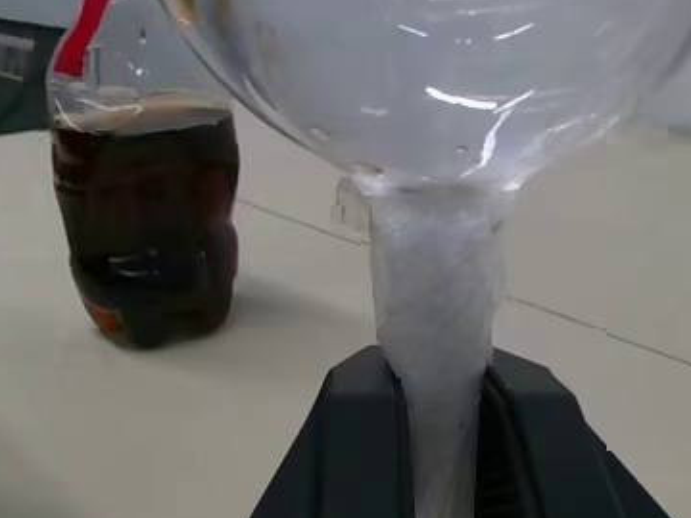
what depth is the bottle at column 141, row 204 at
A rough figure will do. Tell me briefly.
About 27 centimetres.
Taking 38 centimetres as the threshold, is the spot at column 167, row 77 beyond it from the camera? (yes/no)
no
In this picture, how far from the camera is the spot at column 559, row 428? A rough figure will do. Tell me briefly.
Its depth is about 7 centimetres.
how far the bottle at column 141, row 204 from the spot at column 367, row 403
A rough figure will do. Tell me briefly.
The distance is about 21 centimetres.
